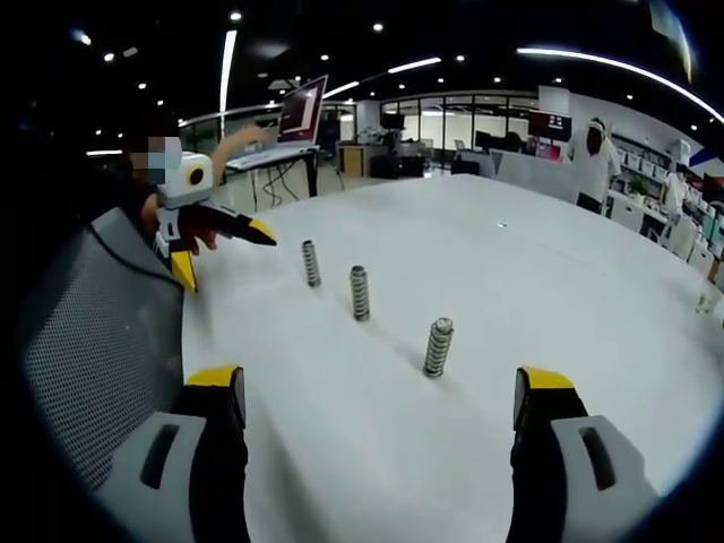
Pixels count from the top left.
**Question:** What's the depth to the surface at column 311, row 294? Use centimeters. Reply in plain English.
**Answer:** From where the picture was taken, the surface at column 311, row 294 is about 28.7 centimeters away.

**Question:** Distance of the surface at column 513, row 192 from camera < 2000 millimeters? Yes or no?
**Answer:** Yes

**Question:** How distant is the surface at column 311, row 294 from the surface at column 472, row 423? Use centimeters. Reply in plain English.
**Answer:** The segment joining the surface at column 472, row 423 and the surface at column 311, row 294 has a length of 22.5 centimeters.

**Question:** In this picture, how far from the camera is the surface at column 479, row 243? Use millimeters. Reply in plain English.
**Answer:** From the lens, the surface at column 479, row 243 is about 396 millimeters away.

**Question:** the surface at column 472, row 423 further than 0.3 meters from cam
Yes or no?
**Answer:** No

